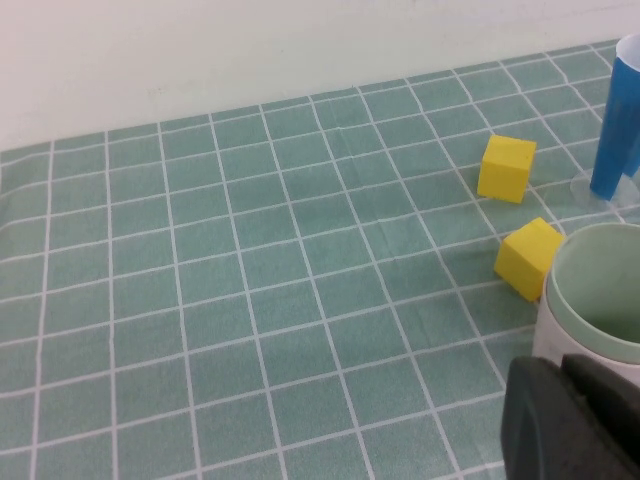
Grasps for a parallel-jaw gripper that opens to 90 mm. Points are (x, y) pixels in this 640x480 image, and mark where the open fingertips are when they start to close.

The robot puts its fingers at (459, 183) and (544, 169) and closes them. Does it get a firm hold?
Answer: No

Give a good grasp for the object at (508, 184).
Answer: [[468, 156], [527, 211]]

